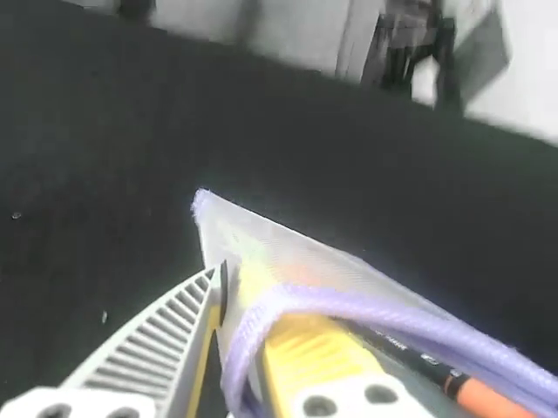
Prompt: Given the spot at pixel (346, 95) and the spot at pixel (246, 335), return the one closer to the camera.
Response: the spot at pixel (246, 335)

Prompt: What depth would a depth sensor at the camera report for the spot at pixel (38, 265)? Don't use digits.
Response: thirteen inches

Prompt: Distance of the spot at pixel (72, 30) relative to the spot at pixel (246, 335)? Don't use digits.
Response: nineteen inches

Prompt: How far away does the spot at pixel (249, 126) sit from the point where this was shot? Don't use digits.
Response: eighteen inches

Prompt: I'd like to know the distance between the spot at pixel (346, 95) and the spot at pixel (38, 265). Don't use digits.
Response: fifteen inches

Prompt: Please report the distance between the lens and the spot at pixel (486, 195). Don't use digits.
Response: eighteen inches

